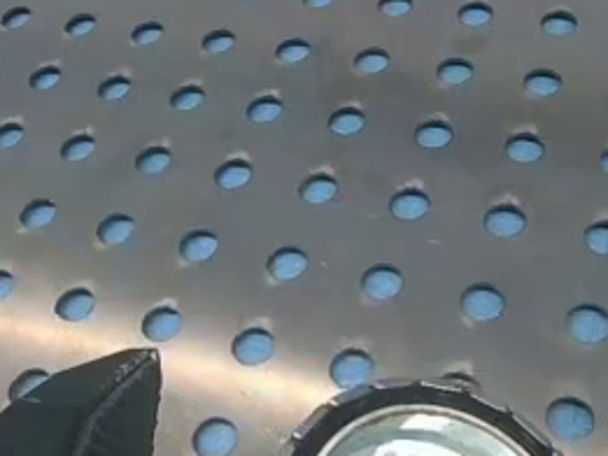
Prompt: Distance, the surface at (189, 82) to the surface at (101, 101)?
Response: 1.8 cm

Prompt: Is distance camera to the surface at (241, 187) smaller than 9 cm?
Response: no

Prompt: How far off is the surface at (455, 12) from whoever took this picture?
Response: 18.4 cm

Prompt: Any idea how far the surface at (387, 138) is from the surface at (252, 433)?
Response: 6.1 cm

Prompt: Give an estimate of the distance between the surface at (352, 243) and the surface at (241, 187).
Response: 2.4 cm

